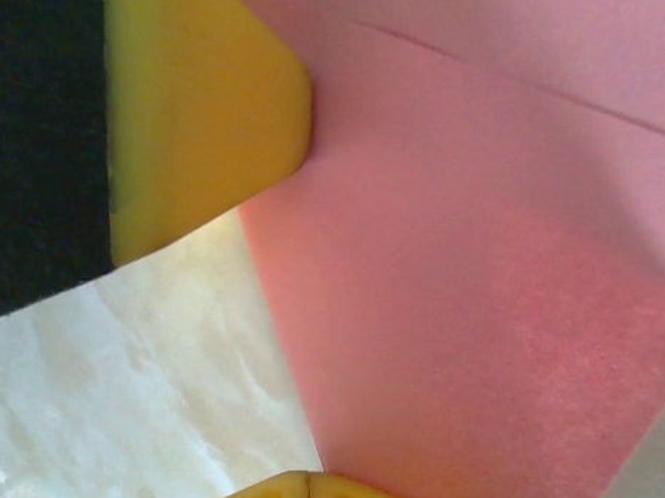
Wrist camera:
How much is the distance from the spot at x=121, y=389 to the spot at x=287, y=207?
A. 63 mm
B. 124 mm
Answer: A
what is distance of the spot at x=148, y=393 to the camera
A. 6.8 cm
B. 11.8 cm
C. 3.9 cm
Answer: B
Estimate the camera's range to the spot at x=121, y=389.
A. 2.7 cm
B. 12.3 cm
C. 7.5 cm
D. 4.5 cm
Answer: B
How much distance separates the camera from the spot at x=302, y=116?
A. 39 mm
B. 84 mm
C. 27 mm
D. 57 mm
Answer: B
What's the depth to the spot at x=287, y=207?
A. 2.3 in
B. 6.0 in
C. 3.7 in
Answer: C
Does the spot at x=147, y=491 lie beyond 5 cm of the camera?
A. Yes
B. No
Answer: A
